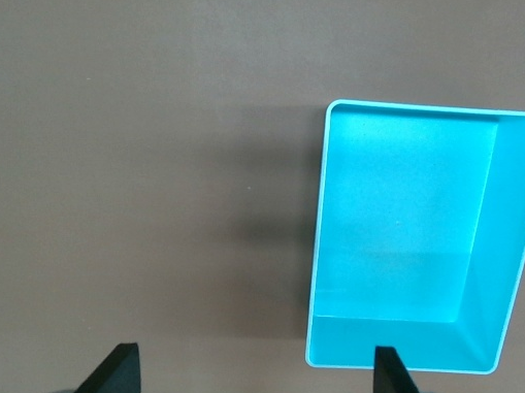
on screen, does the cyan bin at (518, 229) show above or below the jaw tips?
Above
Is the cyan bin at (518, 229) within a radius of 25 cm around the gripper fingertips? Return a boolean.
False
